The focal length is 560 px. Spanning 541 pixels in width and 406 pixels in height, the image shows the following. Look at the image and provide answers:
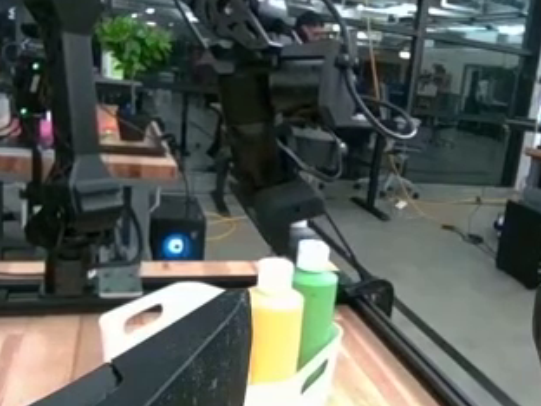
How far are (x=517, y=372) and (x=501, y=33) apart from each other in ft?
13.030

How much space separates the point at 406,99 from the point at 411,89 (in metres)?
0.106

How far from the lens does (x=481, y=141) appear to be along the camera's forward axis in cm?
553.8

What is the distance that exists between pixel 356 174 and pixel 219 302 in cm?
541.5

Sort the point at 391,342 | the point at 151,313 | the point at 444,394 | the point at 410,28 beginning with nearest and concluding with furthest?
the point at 444,394
the point at 151,313
the point at 391,342
the point at 410,28

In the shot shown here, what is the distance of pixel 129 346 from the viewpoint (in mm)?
559

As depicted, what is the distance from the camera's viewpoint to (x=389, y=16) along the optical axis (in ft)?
16.608

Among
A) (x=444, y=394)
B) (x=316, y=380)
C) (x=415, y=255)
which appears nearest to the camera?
(x=316, y=380)

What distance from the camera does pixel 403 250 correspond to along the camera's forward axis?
13.416ft

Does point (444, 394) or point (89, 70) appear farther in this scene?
point (89, 70)

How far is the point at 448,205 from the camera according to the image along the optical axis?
5348 millimetres

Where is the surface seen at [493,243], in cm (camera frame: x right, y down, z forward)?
(181.5, 33.0, 439.4)

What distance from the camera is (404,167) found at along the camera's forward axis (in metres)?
5.534

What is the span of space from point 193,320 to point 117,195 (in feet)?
2.125

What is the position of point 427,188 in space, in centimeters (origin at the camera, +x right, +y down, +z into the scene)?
(158.7, -15.0, 555.6)

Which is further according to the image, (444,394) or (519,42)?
(519,42)

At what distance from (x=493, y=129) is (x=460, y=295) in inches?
110.39

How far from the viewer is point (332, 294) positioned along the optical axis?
1.648 feet

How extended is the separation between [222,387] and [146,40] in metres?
1.614

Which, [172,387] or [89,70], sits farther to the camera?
[89,70]

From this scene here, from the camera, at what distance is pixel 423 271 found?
3.694m

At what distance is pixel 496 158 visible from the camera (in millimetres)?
5580

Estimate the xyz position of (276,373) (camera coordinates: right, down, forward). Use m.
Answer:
(0.006, 0.134, 0.443)
